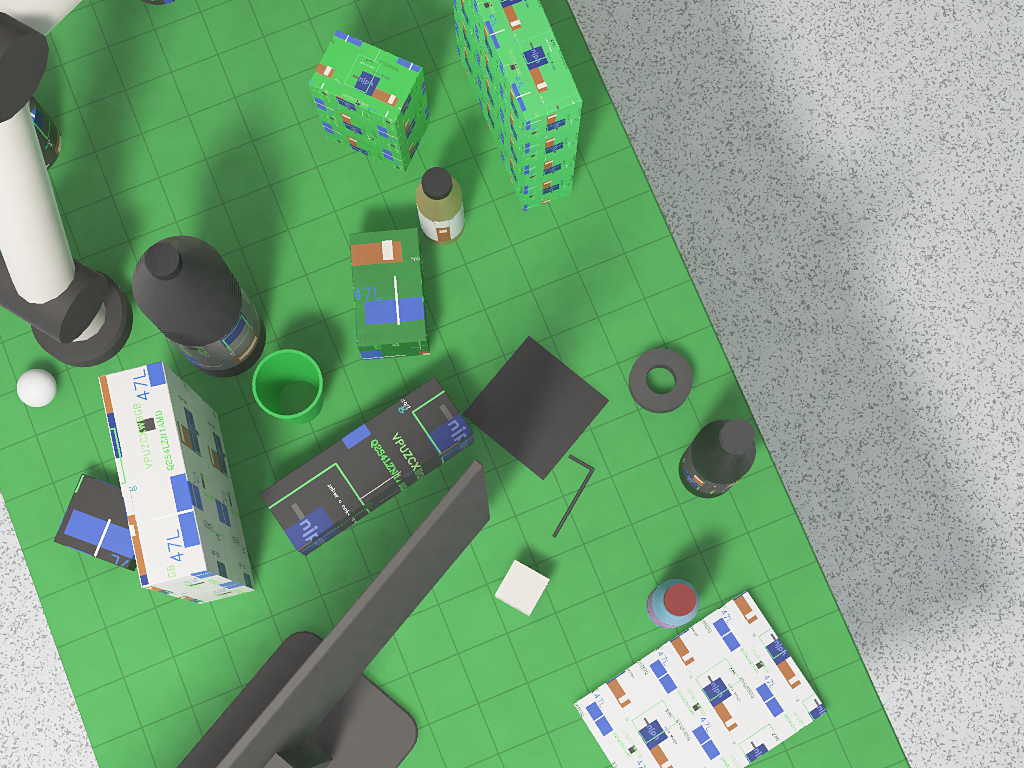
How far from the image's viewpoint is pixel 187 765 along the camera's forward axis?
160.6 centimetres

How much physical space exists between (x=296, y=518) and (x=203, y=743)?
0.247m

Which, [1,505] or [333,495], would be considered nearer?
[333,495]

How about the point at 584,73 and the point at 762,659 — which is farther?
the point at 584,73

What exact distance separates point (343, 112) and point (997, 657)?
4.189 ft

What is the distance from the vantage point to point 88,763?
89.10 inches

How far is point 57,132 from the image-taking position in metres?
1.720

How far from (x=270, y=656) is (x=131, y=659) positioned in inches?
5.57

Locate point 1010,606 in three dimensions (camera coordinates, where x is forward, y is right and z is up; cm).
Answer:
(230.6, 71.5, -31.9)

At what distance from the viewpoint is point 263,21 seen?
176.6 cm

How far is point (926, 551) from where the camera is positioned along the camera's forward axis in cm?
232.0

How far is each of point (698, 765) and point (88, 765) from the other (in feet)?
3.395

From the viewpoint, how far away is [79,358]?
5.446 feet

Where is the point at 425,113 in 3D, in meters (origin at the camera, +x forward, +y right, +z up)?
(1.701, -0.092, 0.286)

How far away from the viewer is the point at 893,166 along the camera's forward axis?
2.429 meters

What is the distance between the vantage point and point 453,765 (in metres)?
1.616

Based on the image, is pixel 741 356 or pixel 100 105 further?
pixel 741 356
